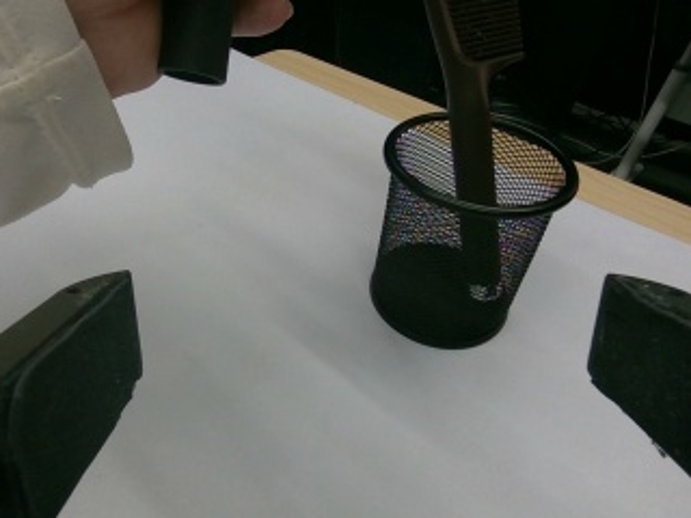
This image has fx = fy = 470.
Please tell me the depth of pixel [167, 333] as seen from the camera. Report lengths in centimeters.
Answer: Measured from the camera, pixel [167, 333] is 25.4 cm away.
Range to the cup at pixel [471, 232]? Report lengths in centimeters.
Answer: The z-distance from the camera to the cup at pixel [471, 232] is 20.5 cm.
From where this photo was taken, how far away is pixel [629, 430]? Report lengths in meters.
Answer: Pixel [629, 430] lies at roughly 0.235 m from the camera.
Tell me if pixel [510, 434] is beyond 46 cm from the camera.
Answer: No.
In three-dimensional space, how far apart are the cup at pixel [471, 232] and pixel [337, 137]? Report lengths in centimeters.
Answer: Taking depth into account, the cup at pixel [471, 232] and pixel [337, 137] are 24.6 cm apart.
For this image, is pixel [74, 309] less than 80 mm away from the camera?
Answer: Yes.
